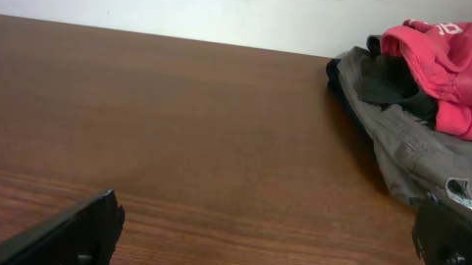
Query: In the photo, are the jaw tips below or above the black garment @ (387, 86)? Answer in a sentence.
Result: In the photo, the jaw tips are below the black garment @ (387, 86).
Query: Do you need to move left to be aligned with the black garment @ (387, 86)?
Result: no
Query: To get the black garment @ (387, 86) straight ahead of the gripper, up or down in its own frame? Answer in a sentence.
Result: Move down.
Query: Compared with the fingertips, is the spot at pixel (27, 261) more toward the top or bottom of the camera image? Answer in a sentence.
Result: The spot at pixel (27, 261) is closer to the bottom edge than the fingertips.
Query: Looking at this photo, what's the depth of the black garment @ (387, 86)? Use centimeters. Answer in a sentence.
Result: It's roughly 37.8 centimetres from the lens.
